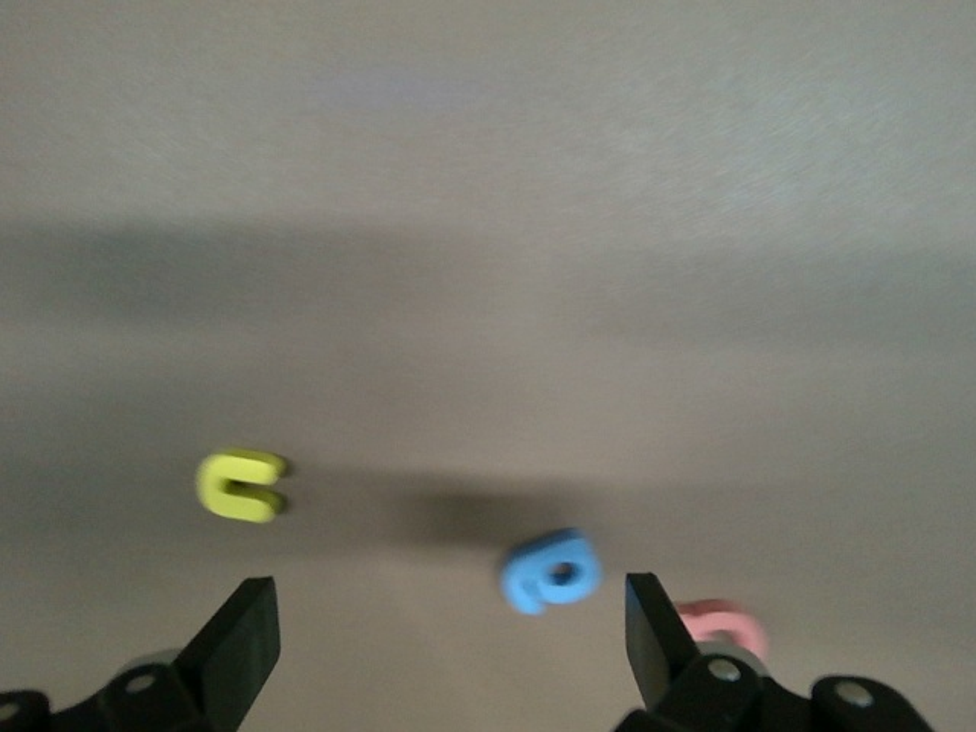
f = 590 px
Planning a pinch grasp: is the small blue foam letter at (554, 571) narrower than the 2 in finger gap?
yes
Estimate the physical length of the small blue foam letter at (554, 571) from the picture.
approximately 1.4 in
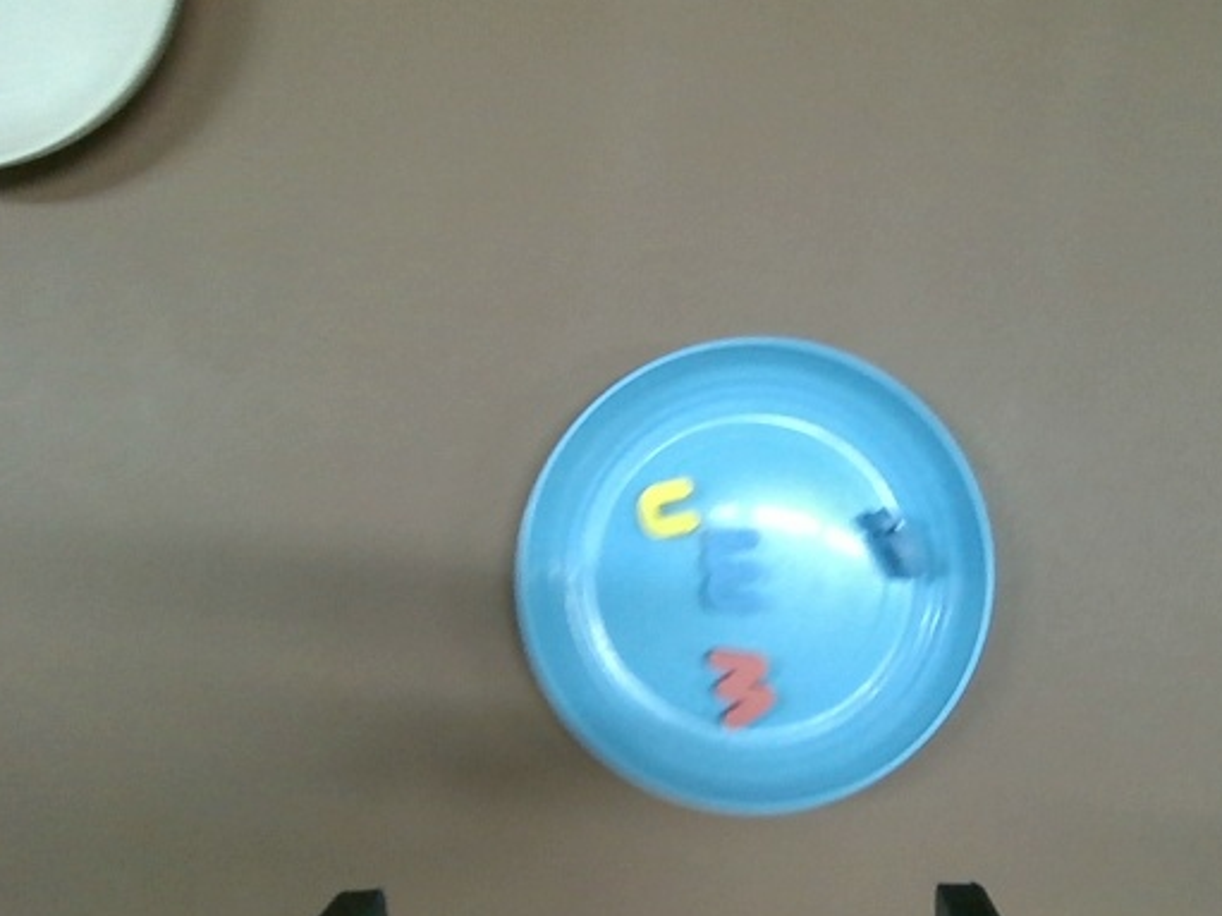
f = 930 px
Planning a pinch grasp: is the blue plate at (759, 563) narrower than the 10 in finger gap?
yes
